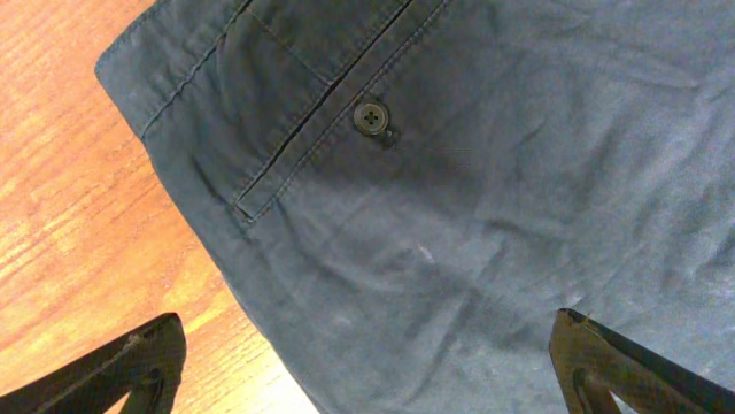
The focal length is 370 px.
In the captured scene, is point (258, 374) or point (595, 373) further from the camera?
point (258, 374)

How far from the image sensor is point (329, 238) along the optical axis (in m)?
0.170

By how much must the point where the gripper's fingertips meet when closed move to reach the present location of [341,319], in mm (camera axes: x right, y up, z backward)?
(-10, -17, -76)

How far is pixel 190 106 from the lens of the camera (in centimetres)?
17.1

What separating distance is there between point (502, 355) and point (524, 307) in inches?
0.93

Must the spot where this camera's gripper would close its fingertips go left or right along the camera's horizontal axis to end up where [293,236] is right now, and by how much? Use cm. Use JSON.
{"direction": "left", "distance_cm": 3.2}

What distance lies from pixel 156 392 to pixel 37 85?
0.627 feet

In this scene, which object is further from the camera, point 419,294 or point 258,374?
point 258,374

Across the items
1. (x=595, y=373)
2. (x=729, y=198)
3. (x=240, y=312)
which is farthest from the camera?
(x=240, y=312)

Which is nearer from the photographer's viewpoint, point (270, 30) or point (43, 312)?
point (270, 30)

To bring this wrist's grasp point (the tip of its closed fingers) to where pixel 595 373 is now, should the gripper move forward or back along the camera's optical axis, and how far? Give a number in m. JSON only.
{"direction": "back", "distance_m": 0.022}

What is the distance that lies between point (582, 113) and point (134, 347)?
17.3 centimetres

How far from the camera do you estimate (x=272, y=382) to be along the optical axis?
18.9 cm

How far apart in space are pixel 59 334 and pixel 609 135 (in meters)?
0.282

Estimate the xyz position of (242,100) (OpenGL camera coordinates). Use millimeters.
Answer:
(-55, 48, -169)

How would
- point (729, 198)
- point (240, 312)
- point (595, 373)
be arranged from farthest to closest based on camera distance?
1. point (240, 312)
2. point (729, 198)
3. point (595, 373)

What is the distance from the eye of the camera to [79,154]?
0.191 m

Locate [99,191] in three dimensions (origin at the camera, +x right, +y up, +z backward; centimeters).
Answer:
(-13.7, 0.7, -19.1)

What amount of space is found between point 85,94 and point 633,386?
244 mm

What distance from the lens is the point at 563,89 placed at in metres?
0.155

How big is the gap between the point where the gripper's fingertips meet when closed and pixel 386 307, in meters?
0.075

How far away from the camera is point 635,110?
15.0 cm

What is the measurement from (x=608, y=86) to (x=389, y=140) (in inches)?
3.63

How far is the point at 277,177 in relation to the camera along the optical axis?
0.559 ft

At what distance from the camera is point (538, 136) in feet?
0.514

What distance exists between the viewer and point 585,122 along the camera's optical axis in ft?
0.504

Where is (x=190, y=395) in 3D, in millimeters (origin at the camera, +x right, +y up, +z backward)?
(-90, -98, -192)
